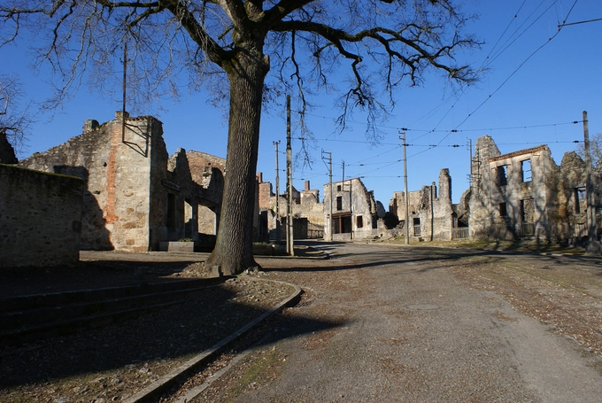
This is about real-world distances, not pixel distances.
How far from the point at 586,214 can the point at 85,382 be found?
33932 mm

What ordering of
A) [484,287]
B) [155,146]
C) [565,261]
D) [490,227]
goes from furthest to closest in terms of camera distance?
[490,227]
[155,146]
[565,261]
[484,287]

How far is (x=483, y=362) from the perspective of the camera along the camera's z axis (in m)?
4.33

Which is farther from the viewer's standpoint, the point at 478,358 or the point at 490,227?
the point at 490,227

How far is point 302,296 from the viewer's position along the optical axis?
8805 mm

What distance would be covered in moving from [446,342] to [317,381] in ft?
6.08

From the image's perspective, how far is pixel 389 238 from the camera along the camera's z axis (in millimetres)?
48688

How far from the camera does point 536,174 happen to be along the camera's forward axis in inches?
1319

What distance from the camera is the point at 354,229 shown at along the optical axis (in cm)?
5669

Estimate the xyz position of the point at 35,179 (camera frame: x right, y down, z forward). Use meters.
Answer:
(-6.08, -0.51, 9.83)

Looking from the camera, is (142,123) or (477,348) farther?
(142,123)

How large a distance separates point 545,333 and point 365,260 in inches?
451

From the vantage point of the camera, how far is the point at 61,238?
1034cm

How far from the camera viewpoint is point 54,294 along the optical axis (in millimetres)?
5781

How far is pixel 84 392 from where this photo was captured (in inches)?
144

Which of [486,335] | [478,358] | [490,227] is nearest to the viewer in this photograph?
[478,358]

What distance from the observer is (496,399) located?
137 inches

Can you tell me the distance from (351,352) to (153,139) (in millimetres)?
15361

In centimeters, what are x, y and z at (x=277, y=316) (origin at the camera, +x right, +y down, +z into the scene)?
(-38, 188, 701)

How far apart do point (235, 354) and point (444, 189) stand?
41.1 metres

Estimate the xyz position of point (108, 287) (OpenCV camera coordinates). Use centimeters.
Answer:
(-308, 138, 686)

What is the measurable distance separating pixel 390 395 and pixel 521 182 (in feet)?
117

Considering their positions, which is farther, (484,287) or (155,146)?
(155,146)
